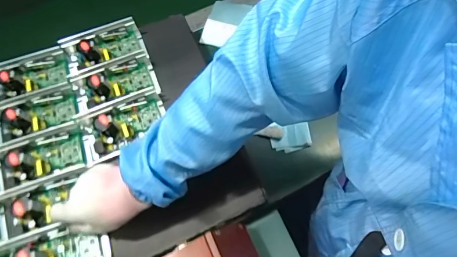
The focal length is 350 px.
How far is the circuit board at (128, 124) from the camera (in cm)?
57.1
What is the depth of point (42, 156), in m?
0.51
